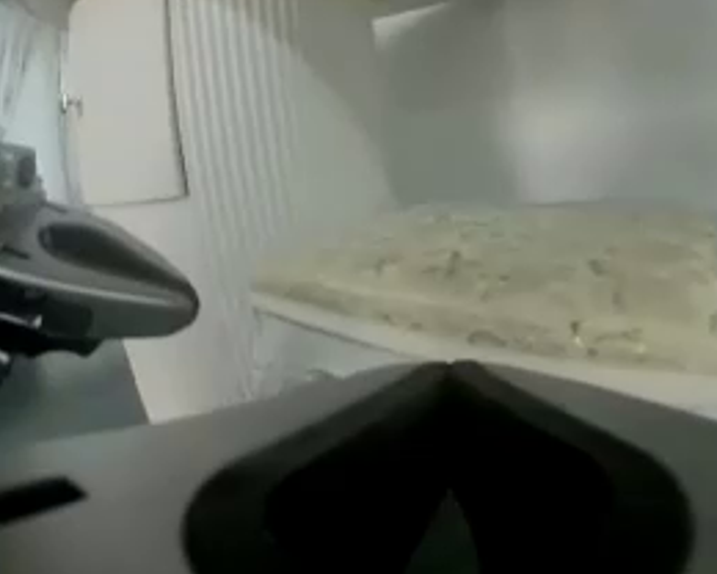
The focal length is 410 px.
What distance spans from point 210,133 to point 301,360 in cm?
22.0

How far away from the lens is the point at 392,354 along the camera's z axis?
0.869 ft

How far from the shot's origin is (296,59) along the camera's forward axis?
0.382 meters

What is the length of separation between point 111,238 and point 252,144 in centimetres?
19.4

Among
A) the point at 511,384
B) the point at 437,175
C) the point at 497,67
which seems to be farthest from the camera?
the point at 437,175

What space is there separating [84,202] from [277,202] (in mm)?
221

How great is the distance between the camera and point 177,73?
1.152 feet

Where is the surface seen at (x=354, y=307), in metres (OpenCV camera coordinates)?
(-0.003, 0.014, 0.287)

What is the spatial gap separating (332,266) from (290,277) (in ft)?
0.116

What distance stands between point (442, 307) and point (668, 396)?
124mm

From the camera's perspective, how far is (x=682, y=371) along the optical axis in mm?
149

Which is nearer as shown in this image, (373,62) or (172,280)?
(172,280)

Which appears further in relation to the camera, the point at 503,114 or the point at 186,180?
the point at 503,114

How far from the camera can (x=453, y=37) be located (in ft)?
2.101

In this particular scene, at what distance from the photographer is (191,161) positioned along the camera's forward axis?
14.98 inches

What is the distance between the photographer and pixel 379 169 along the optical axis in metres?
0.504

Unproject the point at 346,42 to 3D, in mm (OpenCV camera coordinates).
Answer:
(-23, -271, 420)

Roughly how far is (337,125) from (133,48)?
0.225 meters

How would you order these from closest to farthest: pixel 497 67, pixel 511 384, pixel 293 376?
pixel 511 384
pixel 293 376
pixel 497 67

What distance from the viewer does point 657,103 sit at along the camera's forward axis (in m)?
0.471

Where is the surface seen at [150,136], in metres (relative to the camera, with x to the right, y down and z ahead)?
(-0.204, -0.131, 0.373)

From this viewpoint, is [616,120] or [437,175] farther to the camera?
[437,175]

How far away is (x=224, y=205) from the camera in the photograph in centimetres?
40.1
